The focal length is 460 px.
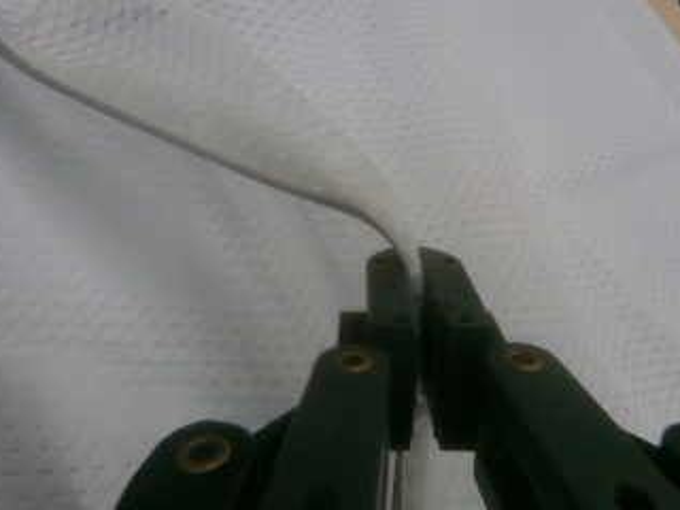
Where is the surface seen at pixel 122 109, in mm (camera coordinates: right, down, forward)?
(-76, -51, 166)

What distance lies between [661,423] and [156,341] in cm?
21.4

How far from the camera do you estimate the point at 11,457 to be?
14.0cm

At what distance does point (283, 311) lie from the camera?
0.18m

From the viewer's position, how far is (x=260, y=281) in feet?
0.58

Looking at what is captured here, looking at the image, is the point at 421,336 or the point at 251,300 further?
the point at 251,300

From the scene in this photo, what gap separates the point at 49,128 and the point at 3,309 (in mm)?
69

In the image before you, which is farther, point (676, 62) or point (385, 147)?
point (676, 62)

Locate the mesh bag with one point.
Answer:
(555, 160)

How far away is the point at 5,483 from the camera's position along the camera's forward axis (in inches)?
5.41

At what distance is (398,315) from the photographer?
0.266 feet

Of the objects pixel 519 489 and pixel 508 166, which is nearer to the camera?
pixel 519 489

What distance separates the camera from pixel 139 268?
169 mm

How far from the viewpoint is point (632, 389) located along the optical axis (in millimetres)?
199

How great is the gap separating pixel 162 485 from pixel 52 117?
173 millimetres

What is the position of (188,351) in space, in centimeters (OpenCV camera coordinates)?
(-5.2, 3.3, 16.2)

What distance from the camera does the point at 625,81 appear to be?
0.28m

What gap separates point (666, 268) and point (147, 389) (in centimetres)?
25.3
